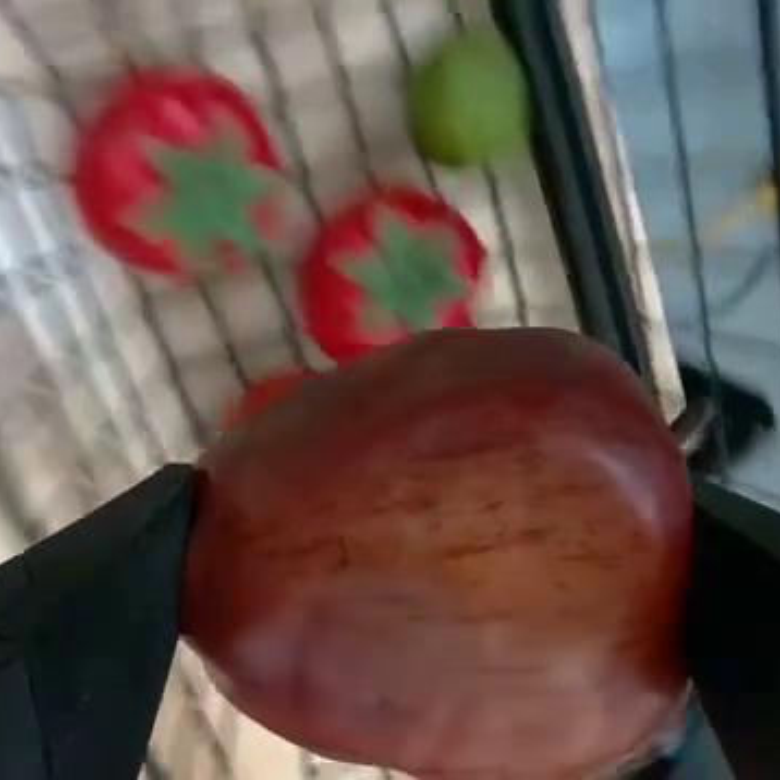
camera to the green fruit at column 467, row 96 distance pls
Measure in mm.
Approx. 252 mm
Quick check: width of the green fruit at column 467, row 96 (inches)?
Approx. 1.7 in
